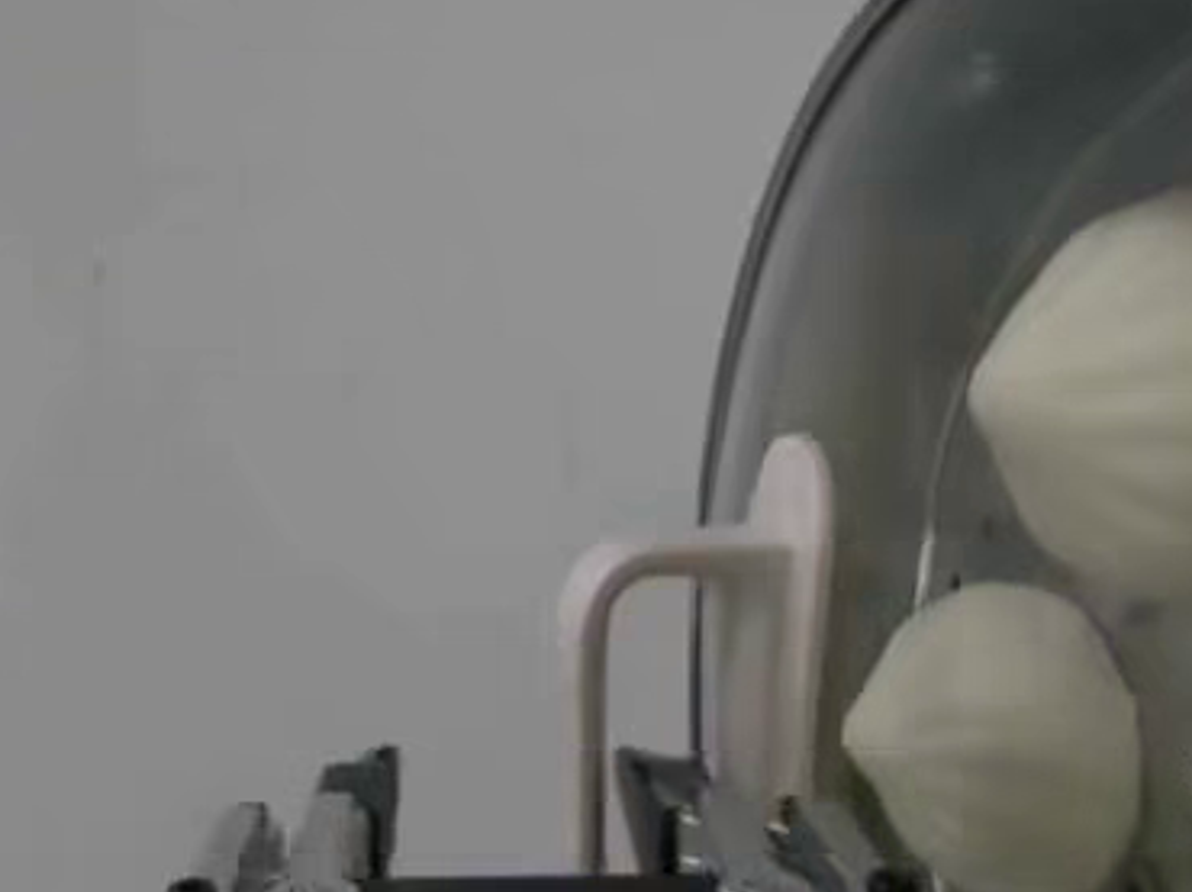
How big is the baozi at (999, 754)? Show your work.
Physical size ≈ 6.2 cm
Opposite edges: (894, 821), (1120, 679)
Apparent size = √((1120 − 894)² + (821 − 679)²) = 267 px
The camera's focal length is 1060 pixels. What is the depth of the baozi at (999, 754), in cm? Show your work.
Distance from the camera = focal length × physical size / apparent size = 1060 × 6.2 / 267 = 24.6 cm
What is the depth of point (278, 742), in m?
0.493
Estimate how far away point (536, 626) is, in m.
0.493
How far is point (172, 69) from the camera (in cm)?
47.8
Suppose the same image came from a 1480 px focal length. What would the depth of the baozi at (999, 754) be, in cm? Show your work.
Distance from the camera = focal length × physical size / apparent size = 1480 × 6.2 / 267 = 34.4 cm
